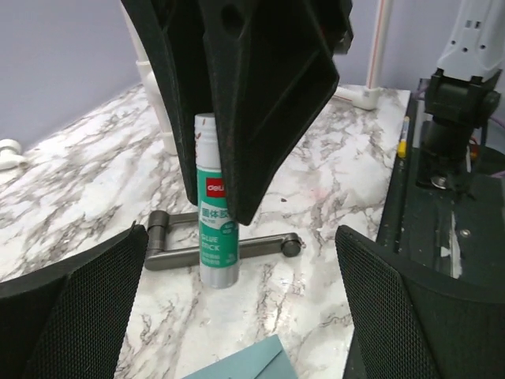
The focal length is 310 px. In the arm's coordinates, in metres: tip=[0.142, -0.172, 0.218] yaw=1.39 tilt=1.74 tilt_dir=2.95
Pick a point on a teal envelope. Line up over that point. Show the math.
Teal envelope: at (262, 361)
Where the gripper would land: (241, 232)
Error right in the picture ~ -0.004 m
Error up in the picture ~ 0.022 m, after correcting for the viewing angle (in raw pixels, the point is below the landing spot)
Picture right, in the arm's axes = (cos(yaw), sin(yaw)) = (cos(1.39), sin(1.39)) = (0.180, 0.984)
Picture up, in the arm's axes = (-sin(yaw), cos(yaw)) = (-0.984, 0.180)
Move = error right * picture right + error up * picture up = -0.004 * (0.180, 0.984) + 0.022 * (-0.984, 0.180) = (-0.022, 0.000) m
Target = tip + move = (0.142, -0.172) + (-0.022, 0.000) = (0.120, -0.172) m
Distance to move = sqrt((-0.022)**2 + 0.000**2) = 0.022 m
Lined up to begin with (within 0.02 m)? 0.022 >= 0.02, so no
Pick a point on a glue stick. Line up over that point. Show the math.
Glue stick: at (218, 229)
Where the gripper would land: (241, 232)
Error right in the picture ~ -0.009 m
Error up in the picture ~ -0.006 m
Picture right, in the arm's axes = (cos(yaw), sin(yaw)) = (cos(1.39), sin(1.39)) = (0.180, 0.984)
Picture up, in the arm's axes = (-sin(yaw), cos(yaw)) = (-0.984, 0.180)
Move = error right * picture right + error up * picture up = -0.009 * (0.180, 0.984) + (-0.006) * (-0.984, 0.180) = (0.004, -0.010) m
Target = tip + move = (0.142, -0.172) + (0.004, -0.010) = (0.146, -0.182) m
Distance to move = sqrt(0.004**2 + (-0.010)**2) = 0.011 m
Lined up to begin with (within 0.02 m)? 0.011 < 0.02, so yes
